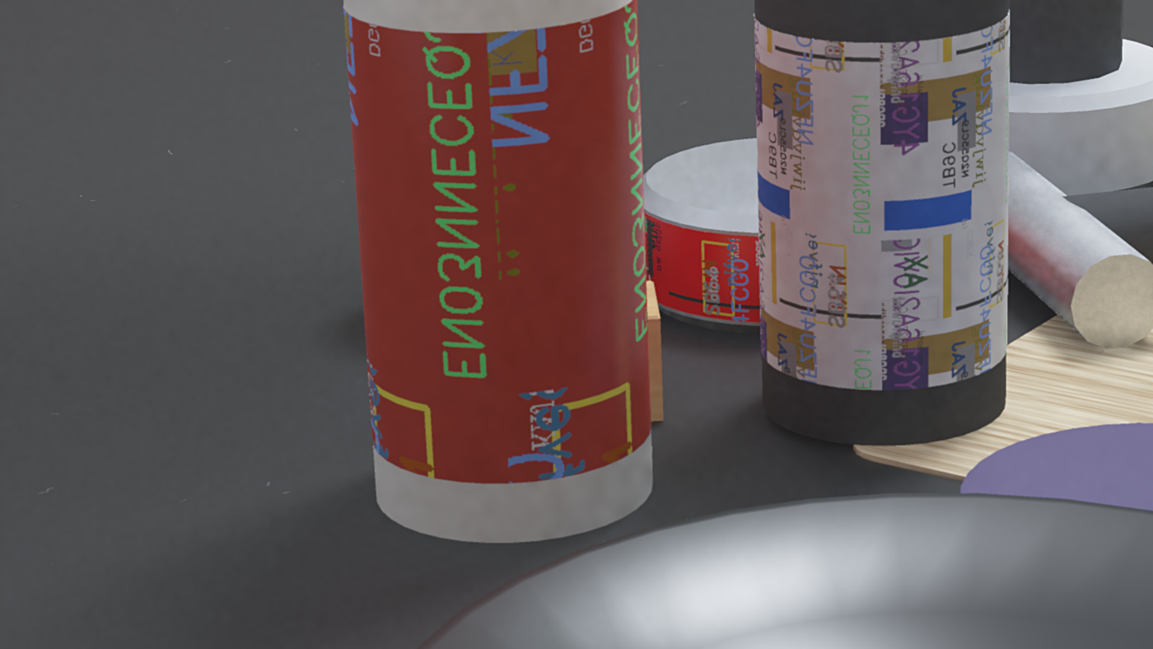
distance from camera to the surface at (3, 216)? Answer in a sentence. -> The surface at (3, 216) has a depth from the camera of 97.6 cm.
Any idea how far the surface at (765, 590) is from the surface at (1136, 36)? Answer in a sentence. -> A string stretched from the surface at (765, 590) to the surface at (1136, 36) would measure 54.7 cm.
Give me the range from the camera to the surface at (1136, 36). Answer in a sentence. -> Relative to the camera, the surface at (1136, 36) sits at a depth of 113.7 cm.
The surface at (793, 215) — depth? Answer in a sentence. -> The camera sees the surface at (793, 215) at a depth of 74.6 cm.
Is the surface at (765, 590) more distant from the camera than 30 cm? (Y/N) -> Y
